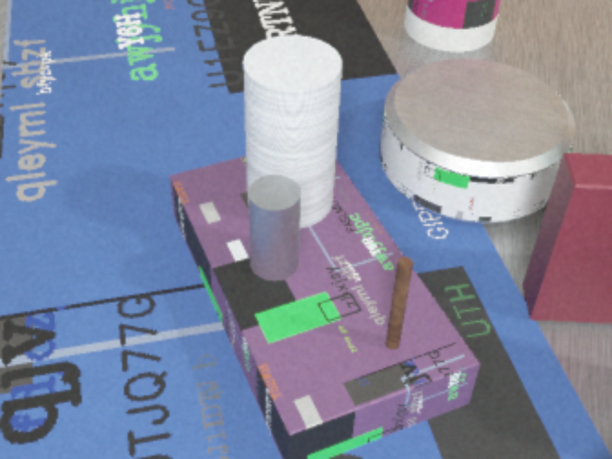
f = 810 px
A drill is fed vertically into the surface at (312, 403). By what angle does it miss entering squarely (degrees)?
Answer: 0
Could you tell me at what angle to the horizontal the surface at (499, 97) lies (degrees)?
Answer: 0
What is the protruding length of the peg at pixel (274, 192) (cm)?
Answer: 3.6
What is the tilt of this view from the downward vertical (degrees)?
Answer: 44
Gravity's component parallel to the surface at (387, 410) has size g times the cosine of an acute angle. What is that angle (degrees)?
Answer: 0
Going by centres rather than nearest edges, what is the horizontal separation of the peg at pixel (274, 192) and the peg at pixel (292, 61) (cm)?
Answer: 3.6
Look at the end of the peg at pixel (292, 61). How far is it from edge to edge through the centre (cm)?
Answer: 3.5
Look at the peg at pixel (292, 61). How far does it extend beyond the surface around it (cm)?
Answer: 6.7
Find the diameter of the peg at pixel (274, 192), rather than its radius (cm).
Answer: 1.8
